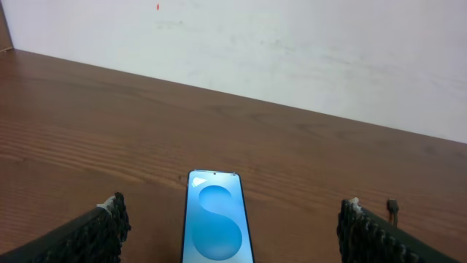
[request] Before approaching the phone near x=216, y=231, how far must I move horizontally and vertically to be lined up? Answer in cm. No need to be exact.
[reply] Adjust 2 cm left and 14 cm down.
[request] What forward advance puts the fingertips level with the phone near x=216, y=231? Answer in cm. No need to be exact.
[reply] 12 cm along the approach axis.
